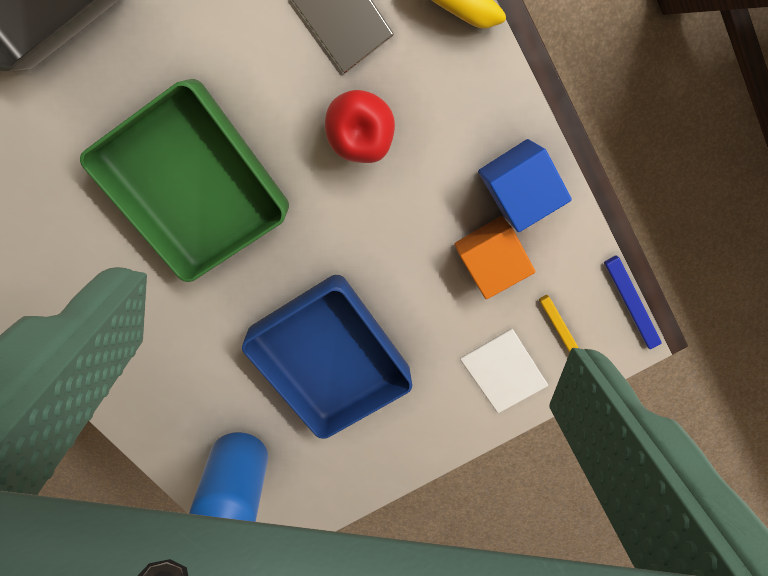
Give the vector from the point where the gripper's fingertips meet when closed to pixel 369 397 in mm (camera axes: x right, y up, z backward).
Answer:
(-9, -94, -420)

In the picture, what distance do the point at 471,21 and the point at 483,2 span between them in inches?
0.59

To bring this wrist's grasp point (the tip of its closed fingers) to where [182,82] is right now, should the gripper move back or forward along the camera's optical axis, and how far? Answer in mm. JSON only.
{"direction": "forward", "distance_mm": 273}

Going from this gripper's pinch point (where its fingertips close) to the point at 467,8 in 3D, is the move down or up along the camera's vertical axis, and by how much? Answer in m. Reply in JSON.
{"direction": "up", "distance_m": 0.217}

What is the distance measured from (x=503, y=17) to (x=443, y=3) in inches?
1.92

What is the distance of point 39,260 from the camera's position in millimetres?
510

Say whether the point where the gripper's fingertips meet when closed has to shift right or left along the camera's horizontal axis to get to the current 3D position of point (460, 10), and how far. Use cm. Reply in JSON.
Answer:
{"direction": "right", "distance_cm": 6.1}

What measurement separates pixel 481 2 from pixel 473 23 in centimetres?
1.6

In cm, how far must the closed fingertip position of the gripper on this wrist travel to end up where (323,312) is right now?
39.2

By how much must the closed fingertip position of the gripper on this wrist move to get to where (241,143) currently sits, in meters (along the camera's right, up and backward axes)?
(-0.109, 0.131, -0.309)

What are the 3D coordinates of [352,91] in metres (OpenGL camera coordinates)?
(-0.023, 0.146, -0.428)

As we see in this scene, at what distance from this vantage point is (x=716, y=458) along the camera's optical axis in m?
1.63

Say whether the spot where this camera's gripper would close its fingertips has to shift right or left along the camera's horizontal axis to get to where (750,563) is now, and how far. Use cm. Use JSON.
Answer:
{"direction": "right", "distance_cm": 6.4}

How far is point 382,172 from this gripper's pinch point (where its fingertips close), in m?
0.36

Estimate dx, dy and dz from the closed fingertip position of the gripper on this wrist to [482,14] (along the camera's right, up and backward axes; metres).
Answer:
(0.078, 0.215, -0.269)

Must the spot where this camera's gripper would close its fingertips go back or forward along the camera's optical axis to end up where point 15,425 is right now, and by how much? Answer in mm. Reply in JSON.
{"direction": "back", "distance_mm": 66}

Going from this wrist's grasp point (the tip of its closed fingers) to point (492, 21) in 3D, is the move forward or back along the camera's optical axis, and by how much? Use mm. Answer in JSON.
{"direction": "forward", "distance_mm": 277}

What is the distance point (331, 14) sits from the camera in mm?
438

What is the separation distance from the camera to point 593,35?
1.17m

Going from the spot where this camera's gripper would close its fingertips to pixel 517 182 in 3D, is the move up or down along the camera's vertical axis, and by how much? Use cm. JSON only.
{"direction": "up", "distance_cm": 9.8}
